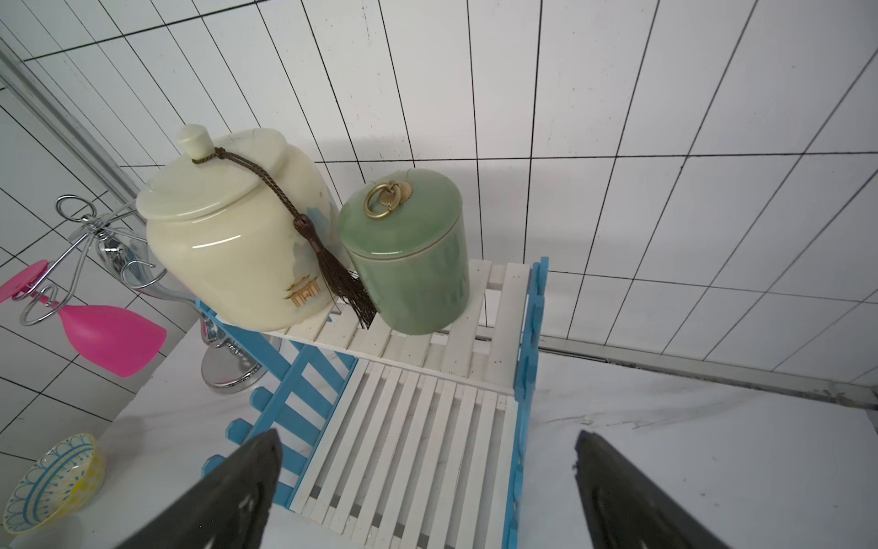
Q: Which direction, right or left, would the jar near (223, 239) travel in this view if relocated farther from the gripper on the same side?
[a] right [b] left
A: [b] left
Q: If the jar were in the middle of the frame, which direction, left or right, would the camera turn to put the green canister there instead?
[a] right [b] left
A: [a] right
